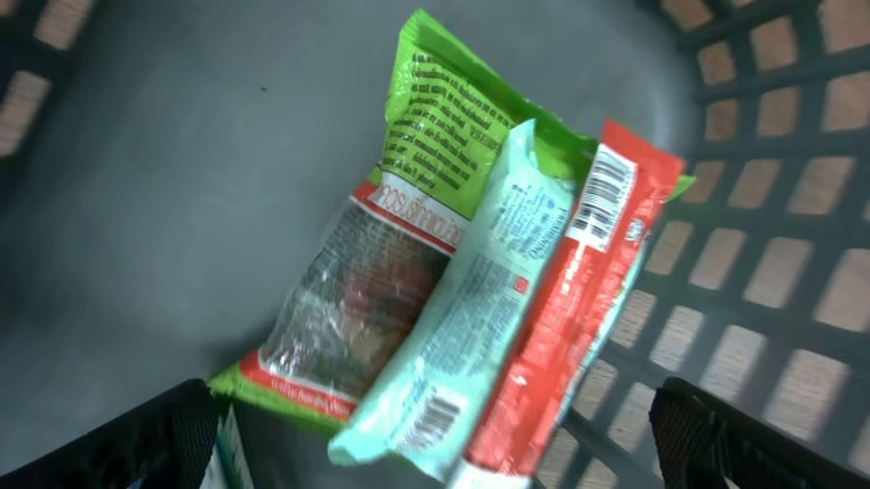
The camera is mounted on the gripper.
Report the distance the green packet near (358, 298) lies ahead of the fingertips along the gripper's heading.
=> approximately 61 mm
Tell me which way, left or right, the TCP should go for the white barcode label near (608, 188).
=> right
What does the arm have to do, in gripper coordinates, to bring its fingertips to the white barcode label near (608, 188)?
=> 58 mm right, then 25 mm up, then 68 mm forward
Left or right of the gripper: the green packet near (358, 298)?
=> left
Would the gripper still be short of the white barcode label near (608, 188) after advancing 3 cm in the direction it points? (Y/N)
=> Y
